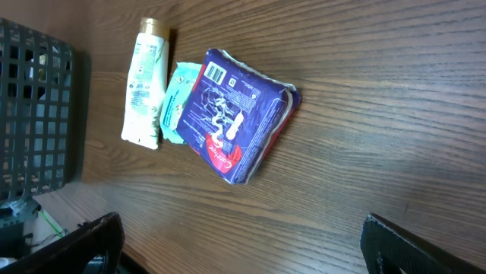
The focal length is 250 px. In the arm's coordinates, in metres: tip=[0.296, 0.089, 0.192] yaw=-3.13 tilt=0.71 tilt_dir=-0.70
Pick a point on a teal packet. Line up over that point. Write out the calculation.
Teal packet: pixel (184, 76)
Where the gripper would land: (344, 171)
Error right in the image ≈ -0.226 m
Error up in the image ≈ 0.128 m
Image right, in the arm's axes = (cos(yaw), sin(yaw)) = (cos(-3.13), sin(-3.13)) = (-1.000, -0.012)
Image up, in the arm's axes = (-sin(yaw), cos(yaw)) = (0.012, -1.000)
Move = error right × image right + error up × image up = -0.226 × (-1.000, -0.012) + 0.128 × (0.012, -1.000) = (0.228, -0.125) m
New position = tip + move = (0.296, 0.089) + (0.228, -0.125) = (0.524, -0.036) m
Distance to move = √(0.228² + (-0.125)²) = 0.260 m
Lined up before moving (within 0.02 m)? 0.260 ≥ 0.02, so no
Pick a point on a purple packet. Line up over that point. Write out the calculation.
Purple packet: pixel (241, 103)
Where the gripper would land: (344, 171)
Error right in the image ≈ -0.097 m
Error up in the image ≈ 0.072 m
Image right, in the arm's axes = (cos(yaw), sin(yaw)) = (cos(-3.13), sin(-3.13)) = (-1.000, -0.012)
Image up, in the arm's axes = (-sin(yaw), cos(yaw)) = (0.012, -1.000)
Move = error right × image right + error up × image up = -0.097 × (-1.000, -0.012) + 0.072 × (0.012, -1.000) = (0.098, -0.071) m
New position = tip + move = (0.296, 0.089) + (0.098, -0.071) = (0.394, 0.018) m
Distance to move = √(0.098² + (-0.071)²) = 0.121 m
Lined up before moving (within 0.02 m)? 0.121 ≥ 0.02, so no
